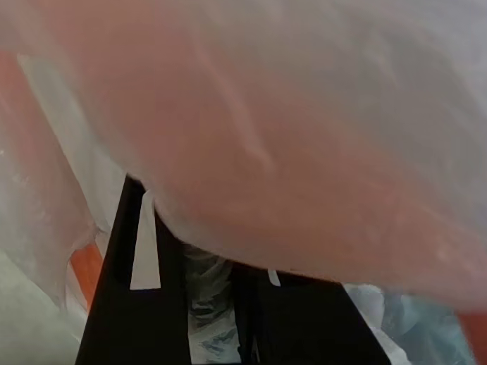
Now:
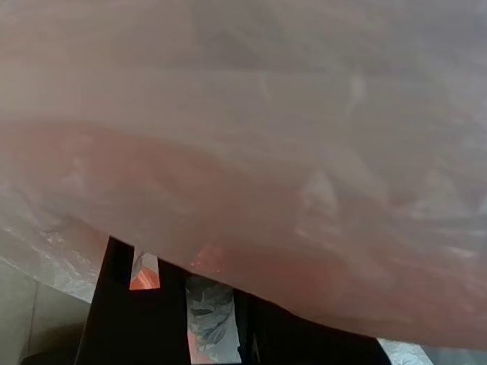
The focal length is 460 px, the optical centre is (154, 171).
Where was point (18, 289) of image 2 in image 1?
out of view
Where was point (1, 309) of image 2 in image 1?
out of view
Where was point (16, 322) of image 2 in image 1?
out of view
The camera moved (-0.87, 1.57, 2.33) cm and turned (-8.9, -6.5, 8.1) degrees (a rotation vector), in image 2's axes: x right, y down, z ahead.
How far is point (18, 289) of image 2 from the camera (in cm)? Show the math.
Match in image 1: out of view, so can't triangulate
Depth ≈ 52.3 cm
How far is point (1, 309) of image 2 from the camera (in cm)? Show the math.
Match in image 1: out of view, so can't triangulate
Depth ≈ 54.6 cm
